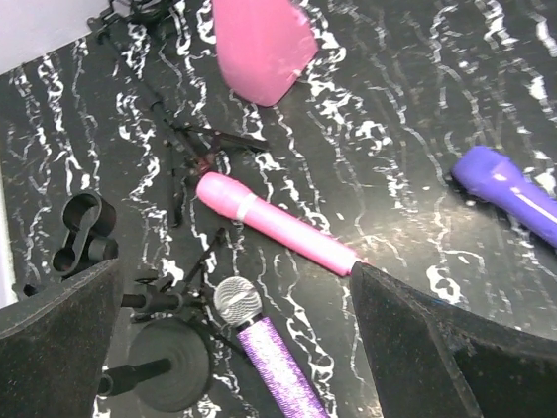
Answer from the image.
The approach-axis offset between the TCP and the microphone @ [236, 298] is 13 centimeters.
